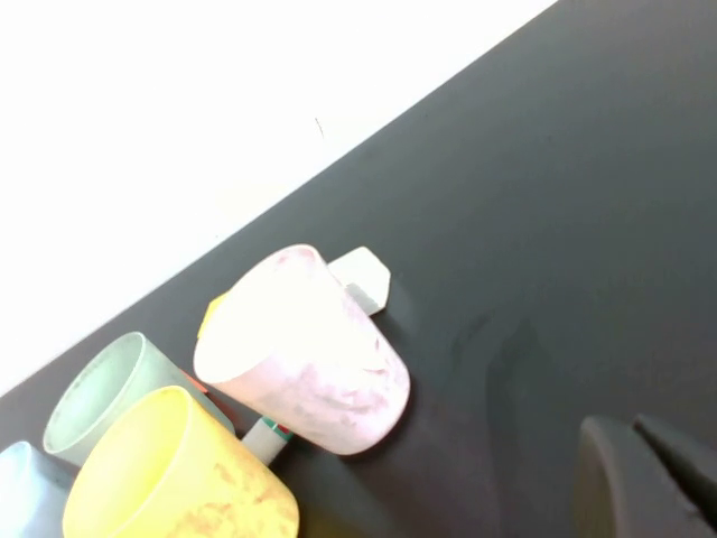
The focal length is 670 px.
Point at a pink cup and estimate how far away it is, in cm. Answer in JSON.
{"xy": [308, 353], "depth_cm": 24.3}
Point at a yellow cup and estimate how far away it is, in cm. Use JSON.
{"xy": [179, 475], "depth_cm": 22.7}
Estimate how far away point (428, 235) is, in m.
0.356
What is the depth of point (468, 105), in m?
0.419
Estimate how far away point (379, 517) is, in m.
0.257
